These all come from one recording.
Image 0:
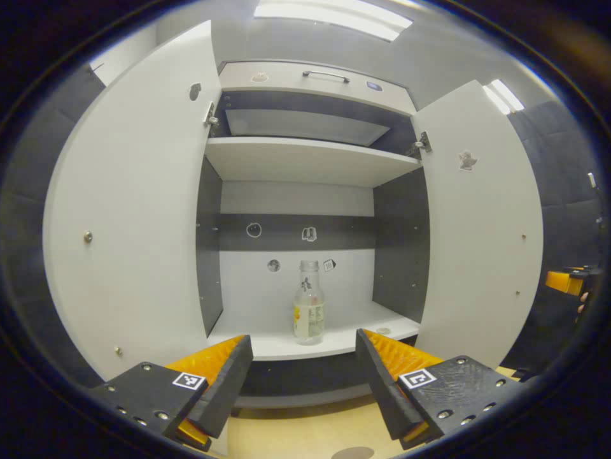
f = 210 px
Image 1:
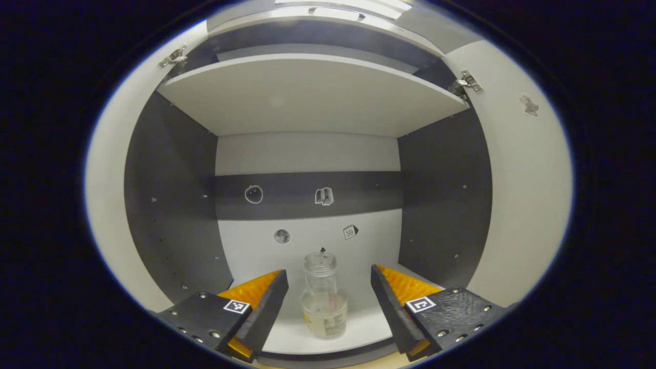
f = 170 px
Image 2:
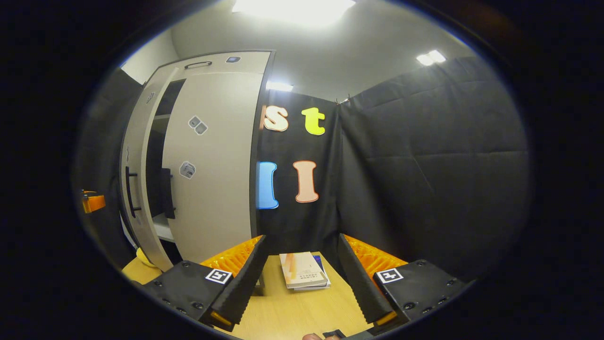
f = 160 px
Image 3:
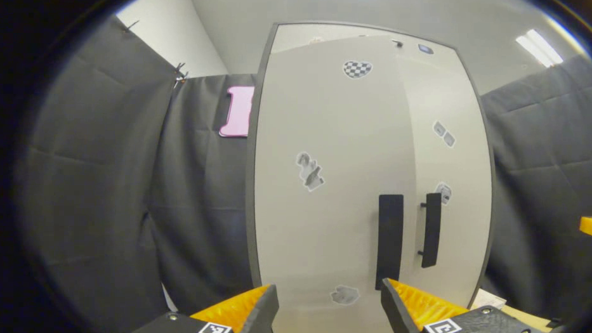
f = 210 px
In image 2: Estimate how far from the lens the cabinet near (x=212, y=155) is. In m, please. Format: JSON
{"result_m": 0.319}

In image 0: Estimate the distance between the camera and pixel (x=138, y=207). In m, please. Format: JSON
{"result_m": 0.147}

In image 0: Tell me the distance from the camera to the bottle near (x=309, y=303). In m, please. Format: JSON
{"result_m": 0.376}

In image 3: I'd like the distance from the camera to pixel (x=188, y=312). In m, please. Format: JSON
{"result_m": 0.633}

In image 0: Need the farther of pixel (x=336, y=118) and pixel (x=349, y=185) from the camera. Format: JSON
{"result": "pixel (x=349, y=185)"}

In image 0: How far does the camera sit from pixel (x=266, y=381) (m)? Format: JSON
{"result_m": 0.412}

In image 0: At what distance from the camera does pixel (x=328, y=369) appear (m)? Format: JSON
{"result_m": 0.484}

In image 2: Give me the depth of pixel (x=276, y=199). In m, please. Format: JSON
{"result_m": 0.899}

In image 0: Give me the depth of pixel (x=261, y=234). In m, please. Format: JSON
{"result_m": 0.600}

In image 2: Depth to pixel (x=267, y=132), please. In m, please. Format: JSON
{"result_m": 0.931}

